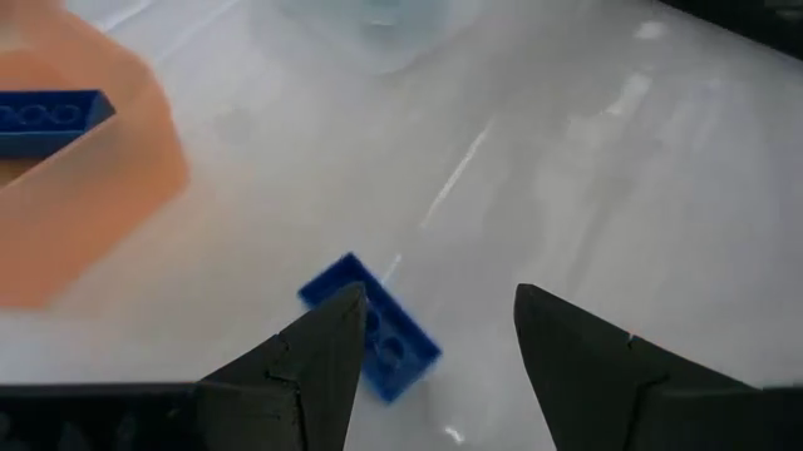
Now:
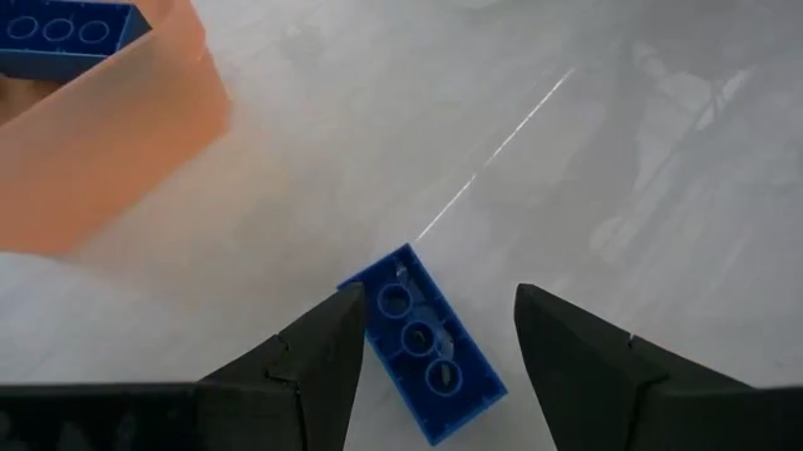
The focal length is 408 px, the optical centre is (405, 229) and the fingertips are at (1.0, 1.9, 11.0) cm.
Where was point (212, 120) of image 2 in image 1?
[174, 179]
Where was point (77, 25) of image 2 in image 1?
[49, 110]
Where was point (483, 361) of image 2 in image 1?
[424, 337]
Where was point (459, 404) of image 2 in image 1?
[407, 371]
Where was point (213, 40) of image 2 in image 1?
[175, 115]
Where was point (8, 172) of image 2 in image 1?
[10, 226]
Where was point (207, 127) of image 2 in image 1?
[170, 185]
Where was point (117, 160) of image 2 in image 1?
[96, 215]
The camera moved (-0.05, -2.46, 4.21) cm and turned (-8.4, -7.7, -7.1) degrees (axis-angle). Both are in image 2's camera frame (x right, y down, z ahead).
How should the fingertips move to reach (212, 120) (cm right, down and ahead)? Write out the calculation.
Same point in image 1: (174, 179)
Lens distortion: small
Without the rotation = (174, 179) rotated by (8.4, 7.7, 7.1) degrees = (247, 98)
Disparity in x = 247 − 212 = 35 px
Pixels from centre = 247 − 405 = -158 px
Depth = (focal length × move right − pixels from centre × move ahead) / disparity = (408 × (-0.05) − (-158) × 4.21) / 35 = (-20.4 − (-665.18)) / 35 = 644.78 / 35 = 18.4 cm
Right of the camera = (x − centre x) × depth / focal length = (212 − 405) × 18.4 / 408 = -8.7 cm
Down from the camera = (y − centre y) × depth / focal length = (120 − 229) × 18.4 / 408 = -4.9 cm
From the fingertips = (right, down, depth) − fingertips = (-8.7, -4.9, 18.4) − (1.0, 1.9, 11.0) = (-9.7, -6.8, 7.4) cm
Between the fingers? no
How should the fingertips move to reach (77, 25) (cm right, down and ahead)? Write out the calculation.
Same point in image 1: (49, 110)
Lens distortion: small
Without the rotation = (49, 110) rotated by (8.4, 7.7, 7.1) degrees = (138, 18)
Disparity in x = 138 − 77 = 61 px
Pixels from centre = 138 − 405 = -267 px
Depth = (focal length × move right − pixels from centre × move ahead) / disparity = (408 × (-0.05) − (-267) × 4.21) / 61 = (-20.4 − (-1124.07)) / 61 = 1103.67 / 61 = 18.1 cm
Right of the camera ≈ -14.8 cm
Down from the camera ≈ -9.2 cm
From the fingertips = (right, down, depth) − fingertips = (-14.8, -9.2, 18.1) − (1.0, 1.9, 11.0) = (-15.8, -11.1, 7.1) cm
Between the fingers? no
